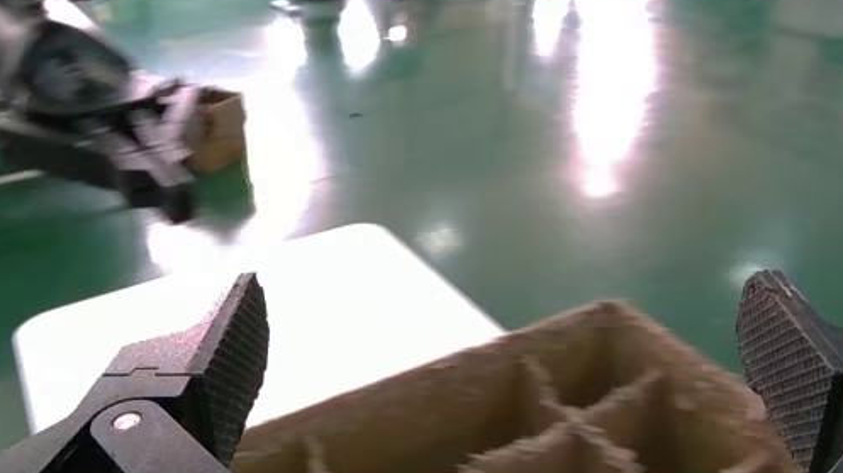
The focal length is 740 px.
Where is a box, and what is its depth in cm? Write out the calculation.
Pixel: (217, 126)
Edge pixels: (216, 89), (216, 170)
Span in pixels = 170 - 89 = 81 px
Physical span ≈ 36.1 cm
Depth = focal length · physical span / span in pixels = 740 · 36.1 / 81 = 329.8 cm
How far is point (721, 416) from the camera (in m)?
0.522
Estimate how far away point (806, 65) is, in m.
4.819
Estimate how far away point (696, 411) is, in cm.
54.2
